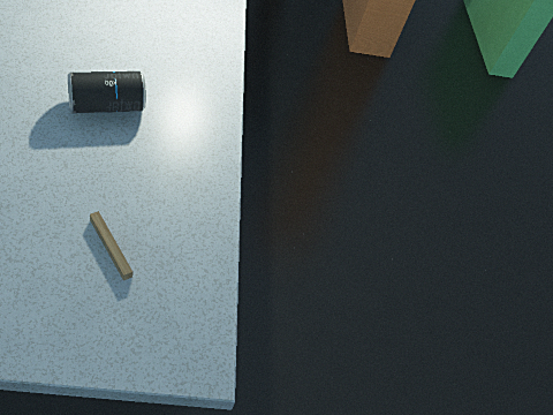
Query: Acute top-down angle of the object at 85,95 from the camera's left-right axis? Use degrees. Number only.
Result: 15
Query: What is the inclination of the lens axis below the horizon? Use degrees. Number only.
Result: 50
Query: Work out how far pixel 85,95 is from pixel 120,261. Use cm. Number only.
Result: 29.6
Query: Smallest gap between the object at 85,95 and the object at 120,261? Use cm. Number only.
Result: 19.8
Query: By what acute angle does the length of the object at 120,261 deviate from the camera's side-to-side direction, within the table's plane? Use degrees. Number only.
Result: 56
